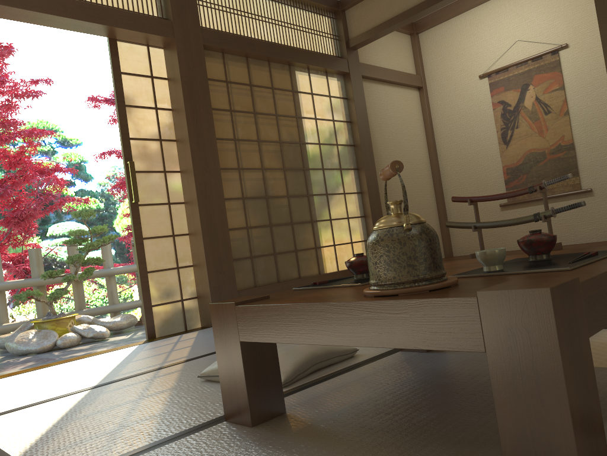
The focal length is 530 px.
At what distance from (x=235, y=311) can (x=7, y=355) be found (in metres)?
4.44

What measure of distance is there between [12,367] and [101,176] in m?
6.32

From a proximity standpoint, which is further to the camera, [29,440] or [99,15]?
[99,15]

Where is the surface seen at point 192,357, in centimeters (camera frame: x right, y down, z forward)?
(-57, 67, 273)

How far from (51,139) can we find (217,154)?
6646 mm

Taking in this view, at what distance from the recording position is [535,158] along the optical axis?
555 cm

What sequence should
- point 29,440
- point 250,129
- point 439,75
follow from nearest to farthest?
point 29,440 → point 250,129 → point 439,75

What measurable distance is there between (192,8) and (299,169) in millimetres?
1634

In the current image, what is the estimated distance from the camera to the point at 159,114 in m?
4.10

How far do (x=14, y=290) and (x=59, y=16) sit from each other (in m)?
4.64

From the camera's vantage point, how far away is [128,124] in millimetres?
3916

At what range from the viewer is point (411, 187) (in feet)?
20.0

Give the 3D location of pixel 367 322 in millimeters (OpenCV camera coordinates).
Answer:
(138, 203, 1127)

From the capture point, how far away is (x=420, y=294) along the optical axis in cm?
109

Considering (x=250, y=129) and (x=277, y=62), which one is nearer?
(x=250, y=129)

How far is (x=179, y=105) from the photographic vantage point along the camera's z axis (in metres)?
4.08

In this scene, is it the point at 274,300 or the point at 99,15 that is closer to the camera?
the point at 274,300

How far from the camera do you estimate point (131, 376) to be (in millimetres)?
2461

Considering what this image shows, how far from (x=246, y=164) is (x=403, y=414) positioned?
3.35 metres

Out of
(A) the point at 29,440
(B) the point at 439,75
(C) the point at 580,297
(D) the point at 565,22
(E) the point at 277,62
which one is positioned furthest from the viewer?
(B) the point at 439,75

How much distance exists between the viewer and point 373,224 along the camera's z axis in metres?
5.40

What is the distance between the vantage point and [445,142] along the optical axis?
633 cm

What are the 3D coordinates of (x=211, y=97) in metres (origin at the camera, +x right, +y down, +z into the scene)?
(-0.76, -1.08, 4.34)
